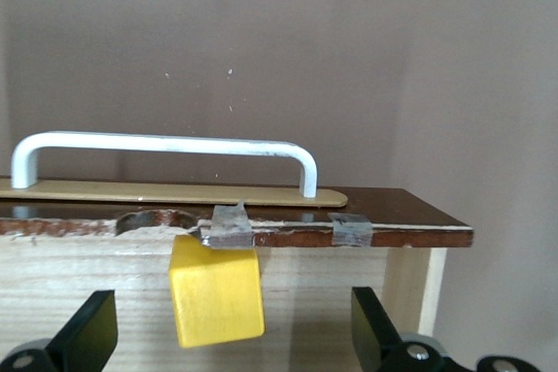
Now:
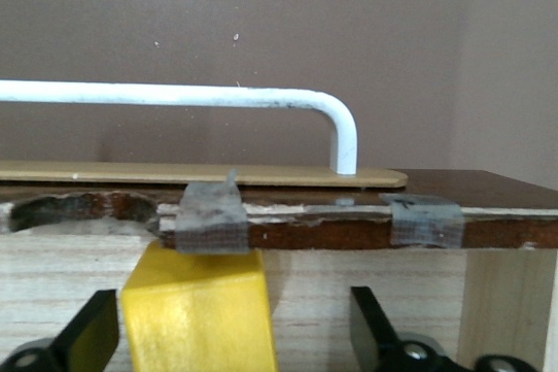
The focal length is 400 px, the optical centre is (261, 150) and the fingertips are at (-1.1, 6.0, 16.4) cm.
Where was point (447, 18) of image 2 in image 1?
[392, 63]
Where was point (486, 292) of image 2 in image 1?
[397, 269]
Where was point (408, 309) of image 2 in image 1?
[348, 281]
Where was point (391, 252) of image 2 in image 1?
[333, 248]
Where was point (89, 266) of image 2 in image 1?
[131, 251]
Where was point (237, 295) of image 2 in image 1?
[240, 272]
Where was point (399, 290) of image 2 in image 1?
[343, 268]
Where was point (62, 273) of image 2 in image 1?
[113, 256]
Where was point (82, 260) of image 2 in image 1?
[127, 247]
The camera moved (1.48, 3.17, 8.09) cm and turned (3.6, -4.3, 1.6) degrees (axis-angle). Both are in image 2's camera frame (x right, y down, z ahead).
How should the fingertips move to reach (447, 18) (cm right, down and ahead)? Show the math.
Match in image 1: (392, 63)
Lens distortion: small
Corrected for the turn = (392, 63) rotated by (-3.6, 4.3, -1.6) degrees = (422, 83)
Shift in y = 83 - 18 = 65 px
Pixels from centre = 83 - 150 = -67 px
Depth = (focal length * move down - pixels from centre * move ahead) / shift = (400 * 3.17 - (-67) * 8.09) / 65 = (1268 - (-542.03)) / 65 = 1810.03 / 65 = 27.8 cm
Right of the camera: about 13.1 cm
Down from the camera: about -9.3 cm
Offset = (right, down, depth) - fingertips = (13.1, -9.3, 27.8) - (-1.1, 6.0, 16.4) = (14.2, -15.3, 11.4) cm
Between the fingers? no
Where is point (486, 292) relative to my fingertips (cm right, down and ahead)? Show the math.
Match in image 1: (397, 269)
Lens distortion: small
Corrected for the turn = (397, 269) rotated by (-3.6, 4.3, -1.6) degrees = (439, 296)
Shift in x = 439 - 486 = -47 px
Pixels from centre = 439 - 261 = 178 px
Depth = (focal length * move right - pixels from centre * move ahead) / shift = (400 * 1.48 - 178 * 8.09) / (-47) = (592 - 1440.02) / (-47) = -848.02 / (-47) = 18.0 cm
Right of the camera: about 10.3 cm
Down from the camera: about 6.5 cm
Offset = (right, down, depth) - fingertips = (10.3, 6.5, 18.0) - (-1.1, 6.0, 16.4) = (11.4, 0.5, 1.6) cm
Between the fingers? no
